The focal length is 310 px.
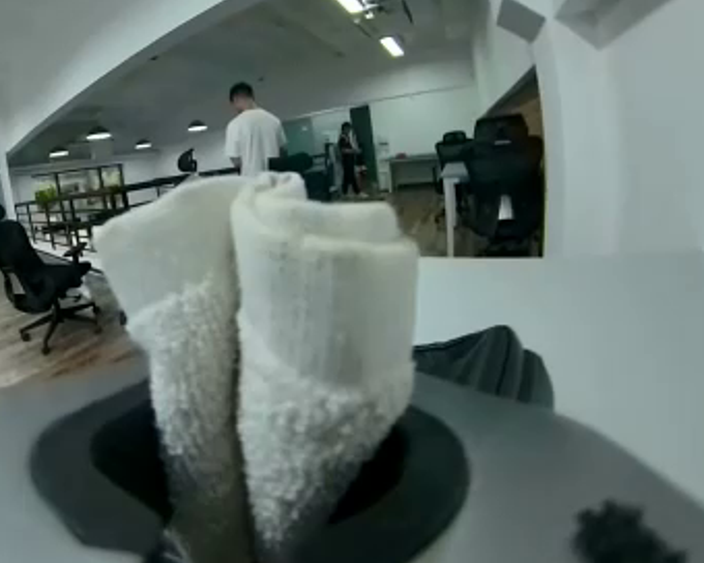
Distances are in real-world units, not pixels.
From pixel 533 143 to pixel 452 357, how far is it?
2048 millimetres

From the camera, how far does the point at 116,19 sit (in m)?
1.57

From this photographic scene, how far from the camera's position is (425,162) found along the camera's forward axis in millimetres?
5745

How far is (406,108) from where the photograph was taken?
5.40m

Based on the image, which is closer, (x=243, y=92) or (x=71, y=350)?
(x=71, y=350)

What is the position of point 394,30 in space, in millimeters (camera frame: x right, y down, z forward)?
(894, -3721, 3902)

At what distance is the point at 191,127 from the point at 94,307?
12.398ft

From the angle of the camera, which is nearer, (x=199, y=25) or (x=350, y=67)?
(x=199, y=25)

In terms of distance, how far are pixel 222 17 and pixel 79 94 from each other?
214.3cm

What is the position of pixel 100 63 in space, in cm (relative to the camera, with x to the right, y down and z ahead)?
(-230.5, -199.2, 180.1)

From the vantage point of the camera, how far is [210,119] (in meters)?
4.41

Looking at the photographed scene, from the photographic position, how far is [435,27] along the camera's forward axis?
4.55 meters

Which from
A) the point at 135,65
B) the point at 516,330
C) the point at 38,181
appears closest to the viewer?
the point at 516,330

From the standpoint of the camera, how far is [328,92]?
16.610 feet

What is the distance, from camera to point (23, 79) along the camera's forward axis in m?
2.41

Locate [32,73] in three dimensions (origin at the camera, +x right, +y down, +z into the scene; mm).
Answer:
(-4576, -2840, 2280)

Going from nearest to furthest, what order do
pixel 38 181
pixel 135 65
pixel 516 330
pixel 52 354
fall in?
1. pixel 516 330
2. pixel 52 354
3. pixel 135 65
4. pixel 38 181

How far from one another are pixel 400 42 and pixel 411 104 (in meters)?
1.18

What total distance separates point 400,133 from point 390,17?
2.35 meters

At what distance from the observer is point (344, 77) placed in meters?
5.08

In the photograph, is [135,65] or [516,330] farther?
[135,65]

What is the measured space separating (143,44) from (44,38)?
2646mm

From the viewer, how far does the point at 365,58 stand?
5.11 metres
